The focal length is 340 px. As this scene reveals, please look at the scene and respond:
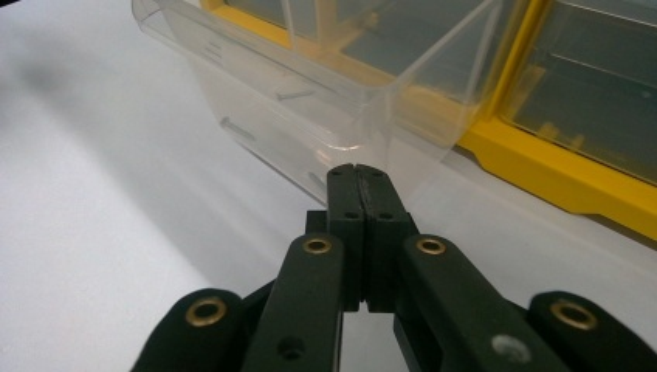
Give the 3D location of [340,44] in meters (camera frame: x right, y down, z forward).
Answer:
(0.008, -0.093, 0.220)

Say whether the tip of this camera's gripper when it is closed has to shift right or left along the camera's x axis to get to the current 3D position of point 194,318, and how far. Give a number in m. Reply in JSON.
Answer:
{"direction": "left", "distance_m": 0.031}

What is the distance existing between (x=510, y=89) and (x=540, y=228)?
71 millimetres

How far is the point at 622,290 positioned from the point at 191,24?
8.28 inches

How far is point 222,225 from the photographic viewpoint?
0.183 m

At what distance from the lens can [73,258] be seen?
17.6 centimetres

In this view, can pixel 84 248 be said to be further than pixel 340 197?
Yes

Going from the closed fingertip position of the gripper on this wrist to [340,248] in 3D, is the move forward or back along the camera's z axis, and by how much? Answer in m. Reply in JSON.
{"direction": "back", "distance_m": 0.040}

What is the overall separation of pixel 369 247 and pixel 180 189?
0.155 metres

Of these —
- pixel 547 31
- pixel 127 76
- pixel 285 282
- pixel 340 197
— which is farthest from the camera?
pixel 127 76

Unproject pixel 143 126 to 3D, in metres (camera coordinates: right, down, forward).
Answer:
(-0.130, -0.042, 0.236)

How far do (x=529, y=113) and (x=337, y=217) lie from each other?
13.7 cm

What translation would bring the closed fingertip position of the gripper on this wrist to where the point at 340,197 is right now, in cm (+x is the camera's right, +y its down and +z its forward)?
(-0.6, -0.3, -2.3)

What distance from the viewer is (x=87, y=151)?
0.738 ft

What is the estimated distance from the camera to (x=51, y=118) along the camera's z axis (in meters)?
0.248

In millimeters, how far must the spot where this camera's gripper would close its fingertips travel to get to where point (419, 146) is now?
38

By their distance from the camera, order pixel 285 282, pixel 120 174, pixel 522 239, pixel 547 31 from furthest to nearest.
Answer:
pixel 120 174 → pixel 522 239 → pixel 547 31 → pixel 285 282

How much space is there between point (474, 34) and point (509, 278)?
10.8 centimetres

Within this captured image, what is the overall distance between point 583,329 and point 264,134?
0.140 m

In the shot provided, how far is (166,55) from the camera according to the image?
0.291m

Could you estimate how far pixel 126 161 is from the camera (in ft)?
0.711

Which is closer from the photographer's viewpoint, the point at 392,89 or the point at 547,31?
the point at 392,89

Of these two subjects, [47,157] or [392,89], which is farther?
[47,157]

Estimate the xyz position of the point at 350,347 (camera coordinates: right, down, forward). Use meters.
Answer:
(0.010, 0.068, 0.141)

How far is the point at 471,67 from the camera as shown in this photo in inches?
4.98

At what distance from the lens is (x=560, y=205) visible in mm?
171

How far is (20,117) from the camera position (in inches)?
9.89
